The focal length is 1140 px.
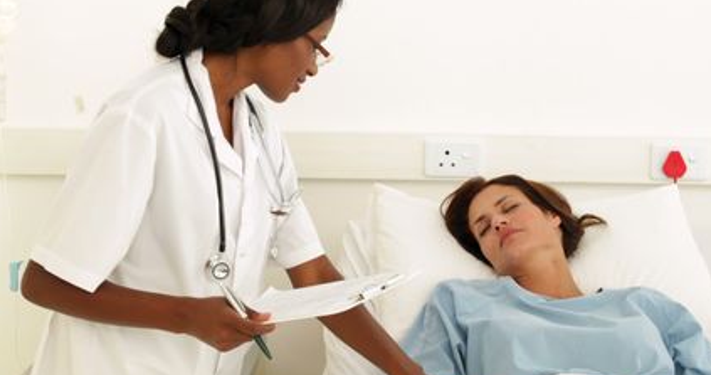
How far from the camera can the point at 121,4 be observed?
2649 mm

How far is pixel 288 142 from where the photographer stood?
268 cm

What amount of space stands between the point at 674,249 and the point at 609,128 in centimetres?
39

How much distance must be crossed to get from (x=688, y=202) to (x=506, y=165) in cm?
45

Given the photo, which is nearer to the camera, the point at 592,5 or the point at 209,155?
the point at 209,155

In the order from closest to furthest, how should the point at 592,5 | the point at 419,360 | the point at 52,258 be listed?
the point at 52,258, the point at 419,360, the point at 592,5

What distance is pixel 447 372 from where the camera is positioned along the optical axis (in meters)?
2.10

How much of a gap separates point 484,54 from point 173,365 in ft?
4.04

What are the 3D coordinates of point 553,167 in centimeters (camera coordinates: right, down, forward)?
(47, -5, 268)

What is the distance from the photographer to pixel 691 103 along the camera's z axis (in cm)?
268

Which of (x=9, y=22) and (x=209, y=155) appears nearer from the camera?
(x=209, y=155)

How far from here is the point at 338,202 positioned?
2.74 meters

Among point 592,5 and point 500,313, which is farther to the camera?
point 592,5

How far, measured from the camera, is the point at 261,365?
270cm

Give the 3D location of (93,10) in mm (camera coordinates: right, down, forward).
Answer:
(-607, -409, 2653)

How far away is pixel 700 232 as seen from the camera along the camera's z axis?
2.59m

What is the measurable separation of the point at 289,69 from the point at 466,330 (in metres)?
0.72

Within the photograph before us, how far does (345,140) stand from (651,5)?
78cm

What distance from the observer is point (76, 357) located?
1.73 metres

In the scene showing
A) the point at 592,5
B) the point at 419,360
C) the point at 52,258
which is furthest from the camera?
the point at 592,5

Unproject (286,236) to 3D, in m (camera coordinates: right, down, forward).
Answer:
(-0.12, 0.09, 2.01)

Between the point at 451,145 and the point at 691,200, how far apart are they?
23.4 inches

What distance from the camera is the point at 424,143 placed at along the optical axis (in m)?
2.68
